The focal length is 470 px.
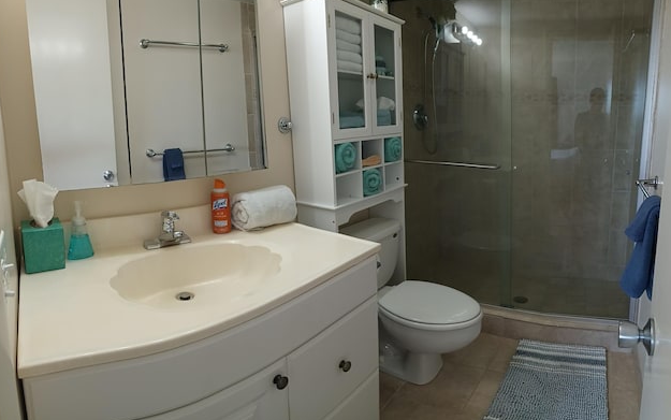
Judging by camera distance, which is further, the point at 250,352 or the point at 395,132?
the point at 395,132

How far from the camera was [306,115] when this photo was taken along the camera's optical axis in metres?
1.84

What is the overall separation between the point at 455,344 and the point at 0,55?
5.82 feet

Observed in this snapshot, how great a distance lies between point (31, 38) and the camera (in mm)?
1273

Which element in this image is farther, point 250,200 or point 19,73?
point 250,200

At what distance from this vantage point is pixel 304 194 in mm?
1926

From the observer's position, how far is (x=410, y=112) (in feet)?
9.44

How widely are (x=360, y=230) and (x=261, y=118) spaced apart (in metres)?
0.68

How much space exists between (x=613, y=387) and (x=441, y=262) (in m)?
1.24

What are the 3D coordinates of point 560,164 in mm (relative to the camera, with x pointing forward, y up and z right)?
(3022, 288, 1437)

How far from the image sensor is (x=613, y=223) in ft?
9.55

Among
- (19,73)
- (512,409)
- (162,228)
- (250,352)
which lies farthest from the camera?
(512,409)

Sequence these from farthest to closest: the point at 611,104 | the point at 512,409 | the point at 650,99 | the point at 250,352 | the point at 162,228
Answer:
the point at 611,104, the point at 650,99, the point at 512,409, the point at 162,228, the point at 250,352

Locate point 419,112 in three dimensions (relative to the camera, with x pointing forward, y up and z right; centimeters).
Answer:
(293, 60, 52)

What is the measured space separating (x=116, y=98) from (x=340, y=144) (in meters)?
0.80

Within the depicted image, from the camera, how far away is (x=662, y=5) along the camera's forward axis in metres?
2.22

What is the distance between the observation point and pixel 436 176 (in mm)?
3035

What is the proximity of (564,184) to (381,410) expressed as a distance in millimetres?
1930

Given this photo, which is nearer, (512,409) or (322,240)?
(322,240)

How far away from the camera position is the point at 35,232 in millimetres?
1219

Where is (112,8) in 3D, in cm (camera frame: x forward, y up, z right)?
(137, 59, -65)

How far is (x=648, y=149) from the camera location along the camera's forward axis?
92.6 inches

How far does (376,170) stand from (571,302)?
153 centimetres
